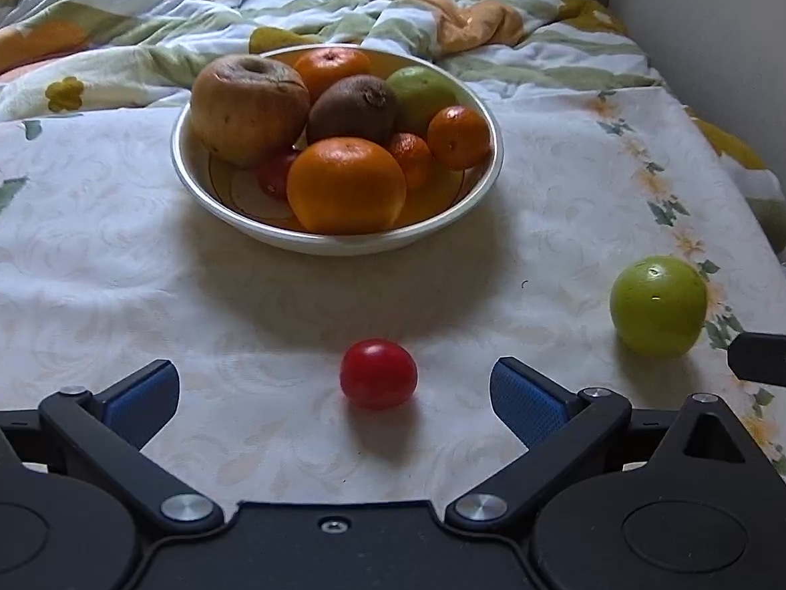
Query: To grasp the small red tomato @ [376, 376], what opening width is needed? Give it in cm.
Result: approximately 3.2 centimeters
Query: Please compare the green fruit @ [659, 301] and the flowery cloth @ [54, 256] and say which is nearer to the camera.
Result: the green fruit
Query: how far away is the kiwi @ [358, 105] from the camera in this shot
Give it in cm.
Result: approximately 25.5 centimeters
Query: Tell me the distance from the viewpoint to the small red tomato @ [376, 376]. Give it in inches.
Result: approximately 7.7 inches
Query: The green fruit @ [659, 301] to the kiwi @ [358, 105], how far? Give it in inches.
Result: approximately 7.1 inches
